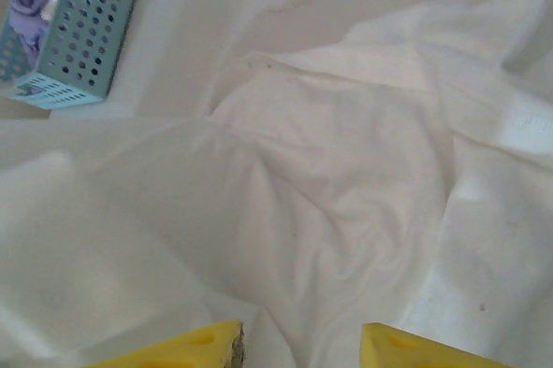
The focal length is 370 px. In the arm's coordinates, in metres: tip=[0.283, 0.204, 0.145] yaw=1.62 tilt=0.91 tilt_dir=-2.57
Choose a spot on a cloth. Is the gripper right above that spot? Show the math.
Cloth: pixel (396, 175)
Going straight down, the gripper lands at: (430, 328)
Gap right in the image ~ -0.012 m
Gap up in the image ~ 0.091 m
Image right, in the arm's axes = (cos(yaw), sin(yaw)) = (cos(1.62), sin(1.62)) = (-0.049, 0.999)
Image up, in the arm's axes = (-sin(yaw), cos(yaw)) = (-0.999, -0.049)
Move = gap right * image right + gap up * image up = -0.012 * (-0.049, 0.999) + 0.091 * (-0.999, -0.049) = (-0.090, -0.016) m
New position = tip + move = (0.283, 0.204) + (-0.090, -0.016) = (0.193, 0.188) m
Length of the move = sqrt((-0.090)**2 + (-0.016)**2) = 0.091 m
Lined up (within 0.02 m)? 0.091 >= 0.02, so no
